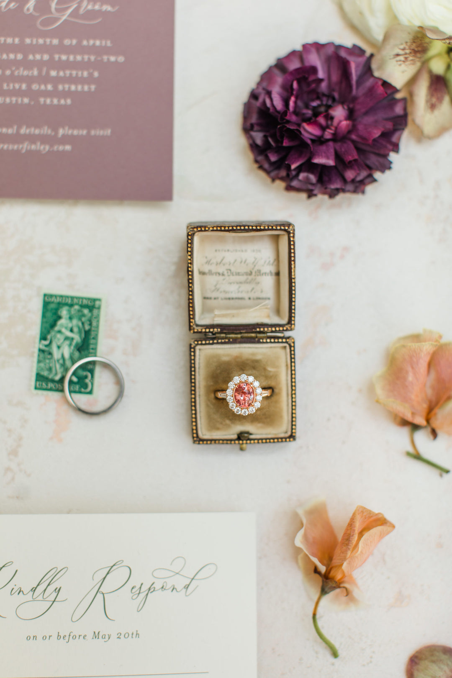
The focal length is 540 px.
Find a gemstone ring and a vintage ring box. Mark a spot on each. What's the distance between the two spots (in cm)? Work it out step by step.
Gemstone ring: at (244, 394), depth ≈ 19.7 cm
Vintage ring box: at (242, 327), depth ≈ 20.2 cm
Offset across the image ≈ 2.4 cm
Depth offset = 20.2 - 19.7 = 0.5 cm
Straight-line distance = √(offset across the image² + depth offset²) = √(2.4² + 0.5²) = 2.5 cm
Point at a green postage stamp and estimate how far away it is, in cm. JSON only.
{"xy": [68, 342], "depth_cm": 21.1}
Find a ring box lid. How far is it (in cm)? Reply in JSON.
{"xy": [241, 276], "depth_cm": 21.0}
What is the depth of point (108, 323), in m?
0.213
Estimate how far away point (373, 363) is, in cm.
21.5
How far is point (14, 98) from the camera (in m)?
0.211
